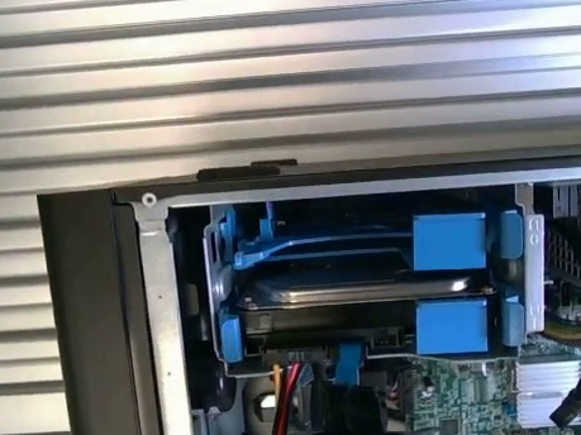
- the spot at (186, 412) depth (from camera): 18.1 cm
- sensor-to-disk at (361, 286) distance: 19.3 cm
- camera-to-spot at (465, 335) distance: 18.4 cm
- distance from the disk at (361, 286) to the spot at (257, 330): 4.4 cm
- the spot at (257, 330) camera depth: 19.3 cm
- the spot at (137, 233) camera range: 17.4 cm
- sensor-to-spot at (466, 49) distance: 32.5 cm
